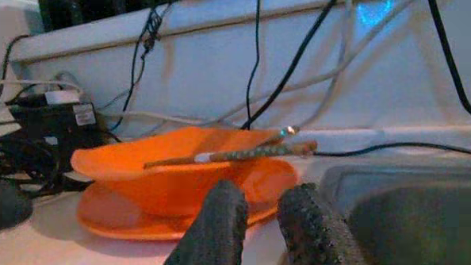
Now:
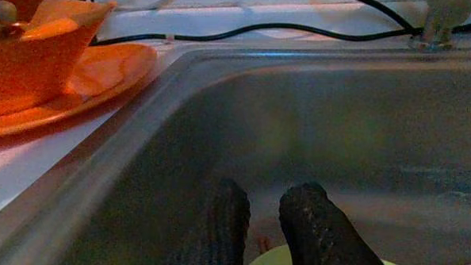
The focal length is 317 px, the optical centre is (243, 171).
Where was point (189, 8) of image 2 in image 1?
[326, 130]
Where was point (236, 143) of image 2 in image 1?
[386, 254]
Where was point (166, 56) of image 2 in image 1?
[307, 170]
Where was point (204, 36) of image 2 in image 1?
[339, 153]
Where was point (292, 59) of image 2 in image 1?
[437, 176]
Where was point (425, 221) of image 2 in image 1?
out of view
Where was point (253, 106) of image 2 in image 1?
[401, 219]
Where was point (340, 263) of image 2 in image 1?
on the gripper
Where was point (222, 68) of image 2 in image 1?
[368, 183]
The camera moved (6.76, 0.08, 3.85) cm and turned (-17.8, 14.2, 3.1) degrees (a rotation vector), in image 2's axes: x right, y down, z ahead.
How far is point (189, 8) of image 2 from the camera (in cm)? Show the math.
Match in image 1: (326, 130)
Lens distortion: small
Without the rotation = (326, 130) rotated by (17.8, -14.2, -3.1) degrees = (244, 22)
Disparity in x = 244 − 189 = 55 px
Pixels from centre = 244 − 243 = 1 px
Depth = (focal length × move right − pixels from centre × move ahead) / disparity = (317 × 6.76 − 1 × 3.85) / 55 = (2142.92 − 3.85) / 55 = 2139.07 / 55 = 38.9 cm
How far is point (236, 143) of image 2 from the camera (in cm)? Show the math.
Match in image 1: (386, 254)
Lens distortion: small
Without the rotation = (386, 254) rotated by (17.8, -14.2, -3.1) degrees = (298, 146)
Disparity in x = 298 − 236 = 62 px
Pixels from centre = 298 − 243 = 55 px
Depth = (focal length × move right − pixels from centre × move ahead) / disparity = (317 × 6.76 − 55 × 3.85) / 62 = (2142.92 − 211.75) / 62 = 1931.17 / 62 = 31.1 cm
